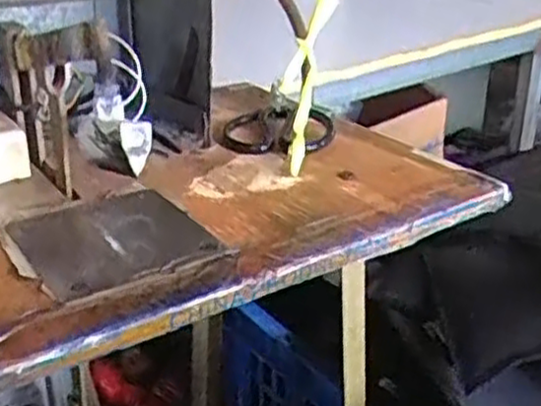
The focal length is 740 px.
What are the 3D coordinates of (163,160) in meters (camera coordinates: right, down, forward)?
(-0.099, -0.039, 0.679)

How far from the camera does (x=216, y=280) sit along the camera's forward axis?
0.49m

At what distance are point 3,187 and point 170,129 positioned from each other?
0.17 m

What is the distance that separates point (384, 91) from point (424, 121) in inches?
8.28

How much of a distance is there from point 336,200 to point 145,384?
27.94 inches

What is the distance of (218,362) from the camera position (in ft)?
3.32

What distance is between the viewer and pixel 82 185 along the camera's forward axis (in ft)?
2.02

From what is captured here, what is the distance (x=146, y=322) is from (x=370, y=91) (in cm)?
73.4

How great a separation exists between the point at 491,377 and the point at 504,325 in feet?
0.17

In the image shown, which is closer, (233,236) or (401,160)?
(233,236)

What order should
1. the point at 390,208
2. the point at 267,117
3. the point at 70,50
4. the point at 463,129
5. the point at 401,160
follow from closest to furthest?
the point at 70,50, the point at 390,208, the point at 401,160, the point at 267,117, the point at 463,129

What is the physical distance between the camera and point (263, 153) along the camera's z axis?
68.6cm

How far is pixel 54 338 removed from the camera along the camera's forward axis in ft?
1.41

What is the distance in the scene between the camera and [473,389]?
26.56 inches

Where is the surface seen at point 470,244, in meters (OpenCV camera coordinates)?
(0.203, 0.043, 0.766)

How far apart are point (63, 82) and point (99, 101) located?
95mm

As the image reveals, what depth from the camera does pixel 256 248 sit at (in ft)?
1.75

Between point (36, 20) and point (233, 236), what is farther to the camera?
point (36, 20)

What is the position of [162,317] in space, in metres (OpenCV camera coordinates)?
(-0.067, 0.071, 0.453)

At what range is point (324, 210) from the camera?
583mm

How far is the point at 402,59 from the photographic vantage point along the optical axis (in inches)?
41.10

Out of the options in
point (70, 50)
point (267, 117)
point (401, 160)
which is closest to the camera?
point (70, 50)

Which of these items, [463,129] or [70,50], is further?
[463,129]
